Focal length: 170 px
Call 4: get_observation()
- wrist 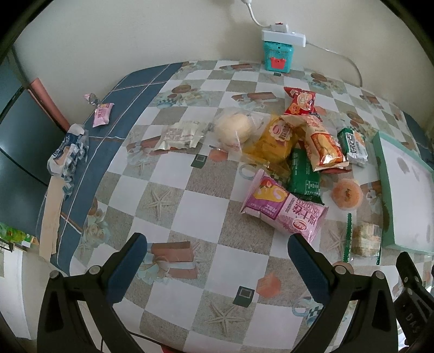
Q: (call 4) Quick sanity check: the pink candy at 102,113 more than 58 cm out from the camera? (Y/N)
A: N
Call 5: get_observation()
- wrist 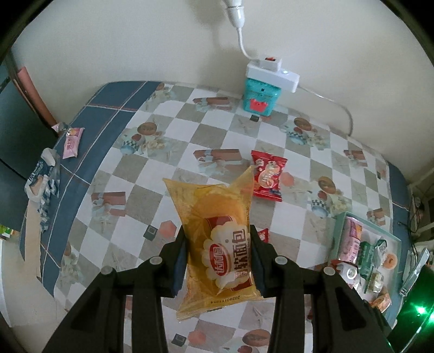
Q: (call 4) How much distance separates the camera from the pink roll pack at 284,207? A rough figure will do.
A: 17 cm
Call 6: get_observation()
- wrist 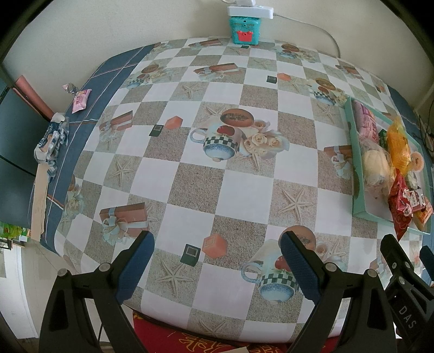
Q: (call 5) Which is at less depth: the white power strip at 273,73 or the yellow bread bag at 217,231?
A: The yellow bread bag
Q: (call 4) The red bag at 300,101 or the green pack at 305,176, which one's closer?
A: The green pack
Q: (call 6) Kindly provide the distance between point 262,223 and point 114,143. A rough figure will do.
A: 29 cm
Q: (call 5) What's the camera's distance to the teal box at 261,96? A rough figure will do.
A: 32 cm
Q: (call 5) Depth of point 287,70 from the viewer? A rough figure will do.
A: 30 cm
